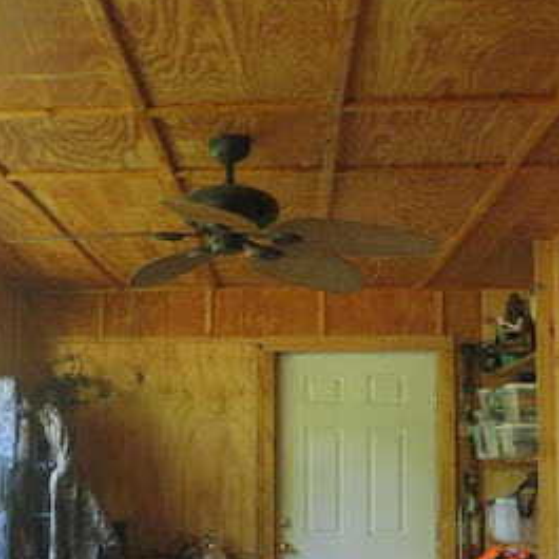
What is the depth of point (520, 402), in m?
3.998
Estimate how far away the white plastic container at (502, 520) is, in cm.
413.3
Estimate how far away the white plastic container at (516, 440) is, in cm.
401.2
